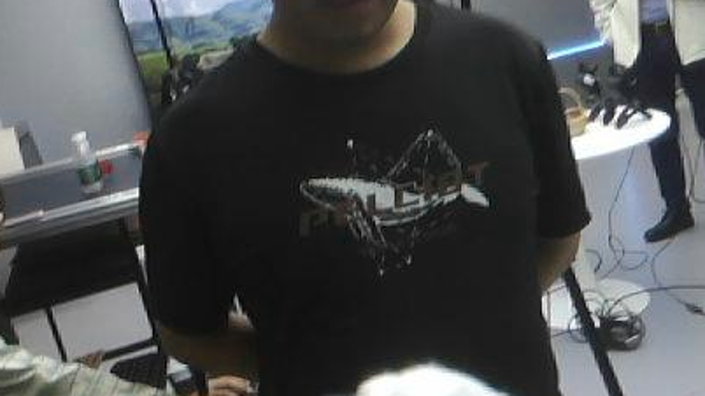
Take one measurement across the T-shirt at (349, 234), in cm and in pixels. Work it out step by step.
Physical span ~ 40.7 cm
Edge pixels: (146, 247), (586, 221)
Apparent span = sqrt((586 - 146)**2 + (247 - 221)**2) = 441 px
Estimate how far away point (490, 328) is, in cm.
72.7
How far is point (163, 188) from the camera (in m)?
0.693
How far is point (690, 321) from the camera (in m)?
2.857
